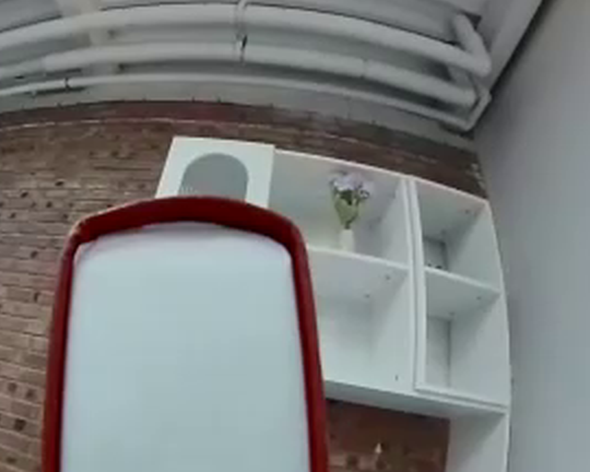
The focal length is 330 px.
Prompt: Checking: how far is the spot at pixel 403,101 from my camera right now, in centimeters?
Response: 163.5 cm.

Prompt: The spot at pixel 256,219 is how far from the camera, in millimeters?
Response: 95 mm.

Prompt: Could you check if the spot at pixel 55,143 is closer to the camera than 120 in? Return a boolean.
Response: True

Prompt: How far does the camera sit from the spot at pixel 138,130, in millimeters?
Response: 1496 mm.

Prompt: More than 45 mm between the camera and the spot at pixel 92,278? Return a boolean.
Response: True

